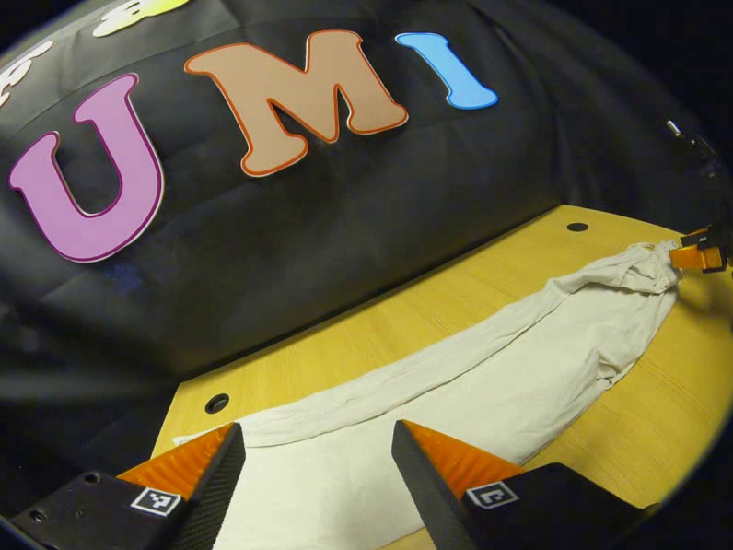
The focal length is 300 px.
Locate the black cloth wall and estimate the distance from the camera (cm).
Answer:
[280, 240], 46.3 cm

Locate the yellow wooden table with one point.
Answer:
(648,425)

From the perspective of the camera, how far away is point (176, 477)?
0.212 ft

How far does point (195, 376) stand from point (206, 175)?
1.472 ft

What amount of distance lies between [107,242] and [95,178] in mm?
123

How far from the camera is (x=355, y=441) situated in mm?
276

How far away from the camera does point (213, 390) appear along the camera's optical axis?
454mm

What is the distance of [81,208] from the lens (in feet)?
0.926

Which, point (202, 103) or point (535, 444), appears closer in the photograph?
point (535, 444)

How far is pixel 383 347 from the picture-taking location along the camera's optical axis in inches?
17.07

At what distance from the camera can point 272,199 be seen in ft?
1.425

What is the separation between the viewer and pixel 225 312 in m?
0.462

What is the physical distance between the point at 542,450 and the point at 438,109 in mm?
649

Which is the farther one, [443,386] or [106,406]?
[106,406]

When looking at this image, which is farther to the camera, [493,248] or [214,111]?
[493,248]

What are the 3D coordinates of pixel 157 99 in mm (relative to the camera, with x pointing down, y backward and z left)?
(-322, -288, 296)

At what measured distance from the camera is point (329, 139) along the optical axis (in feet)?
1.456

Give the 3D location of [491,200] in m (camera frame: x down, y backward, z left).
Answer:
(-0.194, -0.611, -0.287)

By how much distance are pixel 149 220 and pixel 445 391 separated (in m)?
0.484
